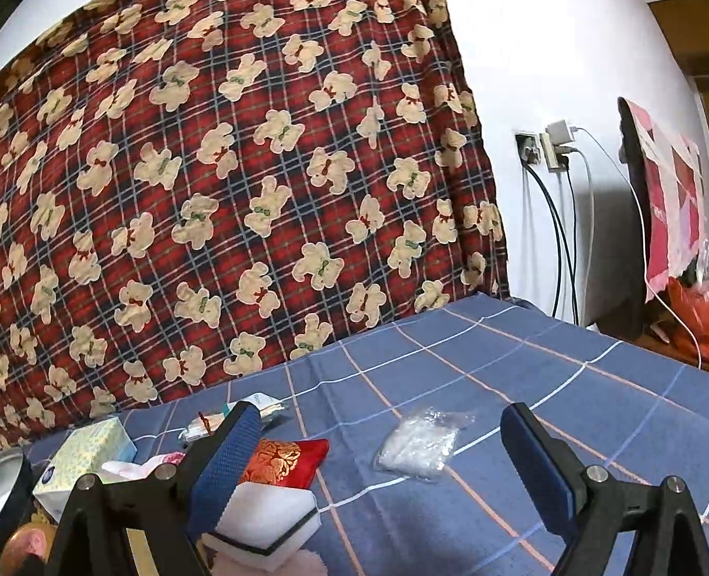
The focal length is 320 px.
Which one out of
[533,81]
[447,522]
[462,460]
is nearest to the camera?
[447,522]

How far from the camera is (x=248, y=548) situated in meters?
0.114

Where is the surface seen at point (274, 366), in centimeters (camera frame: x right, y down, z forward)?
(-12.2, 11.6, 46.1)

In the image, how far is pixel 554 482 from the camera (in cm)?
5.9

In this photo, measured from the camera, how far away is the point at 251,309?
1.475 feet

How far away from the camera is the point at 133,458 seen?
10.58 inches

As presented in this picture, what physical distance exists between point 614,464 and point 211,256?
1.642 ft

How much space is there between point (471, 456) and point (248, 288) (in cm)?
36.3

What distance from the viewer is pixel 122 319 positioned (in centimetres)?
37.3

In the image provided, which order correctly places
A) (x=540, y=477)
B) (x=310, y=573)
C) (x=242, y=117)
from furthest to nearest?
(x=242, y=117) → (x=310, y=573) → (x=540, y=477)

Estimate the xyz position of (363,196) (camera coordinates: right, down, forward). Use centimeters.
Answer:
(1.2, -13.7, 46.3)

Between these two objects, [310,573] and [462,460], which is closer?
[310,573]

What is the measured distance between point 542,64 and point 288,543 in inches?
37.93

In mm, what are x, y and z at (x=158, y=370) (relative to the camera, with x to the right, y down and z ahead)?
(-302, 118, 410)

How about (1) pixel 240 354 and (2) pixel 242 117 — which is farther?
(1) pixel 240 354

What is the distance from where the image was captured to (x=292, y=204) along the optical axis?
44.3 centimetres

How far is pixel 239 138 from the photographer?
40.0 cm

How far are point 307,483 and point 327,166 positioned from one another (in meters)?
0.404

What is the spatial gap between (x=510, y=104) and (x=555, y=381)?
0.591 meters

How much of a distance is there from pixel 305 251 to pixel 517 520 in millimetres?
413

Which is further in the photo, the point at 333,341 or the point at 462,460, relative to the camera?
the point at 333,341

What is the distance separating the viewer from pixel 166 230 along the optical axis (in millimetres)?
381

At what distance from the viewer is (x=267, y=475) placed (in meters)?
0.194
